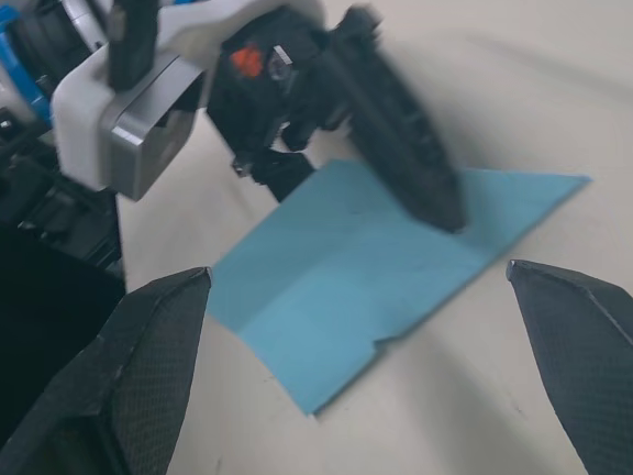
Prompt: Taking 4 inches as the threshold, is the spot at [300, 284] beyond it from the camera? Reply YES or NO.
Response: YES

Prompt: Taking 11 inches as the threshold, is the spot at [391, 438] beyond it from the camera? Reply YES or NO.
Response: NO

Prompt: Taking 20 inches as the threshold, is the spot at [266, 420] beyond it from the camera? Reply YES or NO.
Response: NO

Prompt: Taking 4 inches as the threshold, is the spot at [497, 163] beyond it from the camera? Reply YES or NO.
Response: YES

Prompt: Taking 4 inches as the threshold, is the spot at [71, 6] beyond it from the camera? Reply YES or NO.
Response: YES

Prompt: Taking 3 inches as the threshold, is the spot at [288, 446] beyond it from the camera? Reply YES or NO.
Response: YES

Prompt: What's the z-distance of the spot at [550, 255] from the camera? Tell me briefly.
Response: In this image, the depth of the spot at [550, 255] is roughly 6.1 inches.

Prompt: Compute the norm of the vector from the spot at [300, 284] to the spot at [391, 438]. Tell me briefly.
Response: The 3D distance between the spot at [300, 284] and the spot at [391, 438] comes to 3.2 inches.

